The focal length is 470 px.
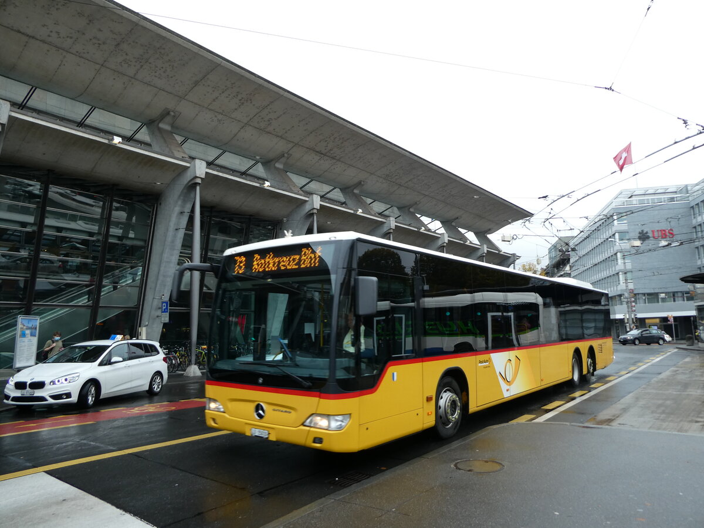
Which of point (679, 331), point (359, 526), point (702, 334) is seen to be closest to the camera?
point (359, 526)

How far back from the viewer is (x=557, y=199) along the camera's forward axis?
17812 millimetres

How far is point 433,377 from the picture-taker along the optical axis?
6.68m

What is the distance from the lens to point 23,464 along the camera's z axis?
20.0 ft

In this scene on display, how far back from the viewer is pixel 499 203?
39.2 metres

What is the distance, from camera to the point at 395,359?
5.99 m

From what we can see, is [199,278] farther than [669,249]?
No

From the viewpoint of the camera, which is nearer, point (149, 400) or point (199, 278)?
point (149, 400)

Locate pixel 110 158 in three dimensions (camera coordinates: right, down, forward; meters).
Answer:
(-9.58, -4.18, 18.56)

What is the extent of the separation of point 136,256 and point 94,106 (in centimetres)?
652

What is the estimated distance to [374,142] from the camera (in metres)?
26.2

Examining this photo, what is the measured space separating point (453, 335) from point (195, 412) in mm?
6104

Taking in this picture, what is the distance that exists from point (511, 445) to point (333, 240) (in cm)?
359

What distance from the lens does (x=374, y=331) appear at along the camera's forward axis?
568cm

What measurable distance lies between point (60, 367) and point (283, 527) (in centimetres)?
922

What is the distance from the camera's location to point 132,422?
29.6ft

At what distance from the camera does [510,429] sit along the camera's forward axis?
7.12 m

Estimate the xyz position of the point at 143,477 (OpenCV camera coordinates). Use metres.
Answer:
(-2.44, 2.50, 5.48)

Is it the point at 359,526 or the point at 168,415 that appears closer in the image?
the point at 359,526

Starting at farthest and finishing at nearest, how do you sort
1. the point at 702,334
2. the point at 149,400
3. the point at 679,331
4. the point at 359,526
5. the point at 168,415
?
the point at 679,331 > the point at 702,334 > the point at 149,400 > the point at 168,415 > the point at 359,526

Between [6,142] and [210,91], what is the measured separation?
7592mm

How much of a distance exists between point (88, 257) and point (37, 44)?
8168 mm

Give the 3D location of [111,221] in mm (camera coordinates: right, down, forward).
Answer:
(-10533, -1865, 20516)
